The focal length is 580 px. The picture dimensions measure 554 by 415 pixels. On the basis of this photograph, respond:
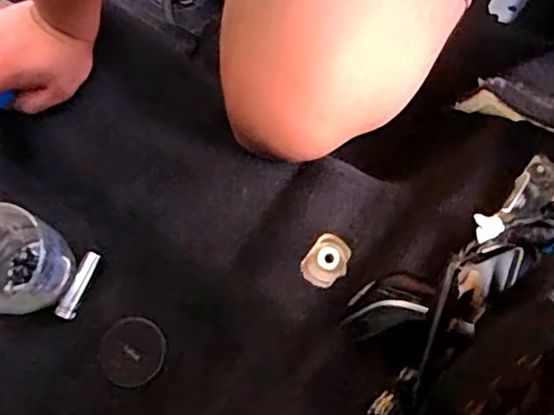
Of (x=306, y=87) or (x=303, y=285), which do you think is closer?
(x=306, y=87)

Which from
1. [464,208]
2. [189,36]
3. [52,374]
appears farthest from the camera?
[189,36]

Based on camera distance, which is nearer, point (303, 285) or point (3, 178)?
point (303, 285)

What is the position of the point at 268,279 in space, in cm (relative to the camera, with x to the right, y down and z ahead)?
(-0.7, 6.3, 52.6)

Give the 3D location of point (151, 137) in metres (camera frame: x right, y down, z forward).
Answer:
(-0.127, -0.073, 0.586)

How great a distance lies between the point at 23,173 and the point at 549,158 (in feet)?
1.688

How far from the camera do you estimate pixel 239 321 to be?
0.525 meters

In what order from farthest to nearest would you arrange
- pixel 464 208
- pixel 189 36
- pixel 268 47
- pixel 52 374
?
pixel 189 36, pixel 52 374, pixel 464 208, pixel 268 47

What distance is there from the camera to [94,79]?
0.601m

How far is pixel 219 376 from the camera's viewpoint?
521 mm

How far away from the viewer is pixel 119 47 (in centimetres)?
61.7

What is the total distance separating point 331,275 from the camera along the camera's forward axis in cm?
53.0

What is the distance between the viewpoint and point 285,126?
48.4 centimetres

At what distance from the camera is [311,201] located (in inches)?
21.38

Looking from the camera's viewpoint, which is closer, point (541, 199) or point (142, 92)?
point (541, 199)

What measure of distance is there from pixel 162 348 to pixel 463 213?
30.0cm

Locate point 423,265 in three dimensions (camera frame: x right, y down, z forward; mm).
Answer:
(124, 48, 496)

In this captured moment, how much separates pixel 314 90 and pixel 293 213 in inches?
4.98

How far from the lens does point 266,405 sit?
0.491 metres

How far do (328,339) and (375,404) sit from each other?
6.4cm

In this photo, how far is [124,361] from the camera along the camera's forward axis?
556 millimetres

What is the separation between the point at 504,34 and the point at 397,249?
0.941ft

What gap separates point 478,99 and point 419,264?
18.0 cm
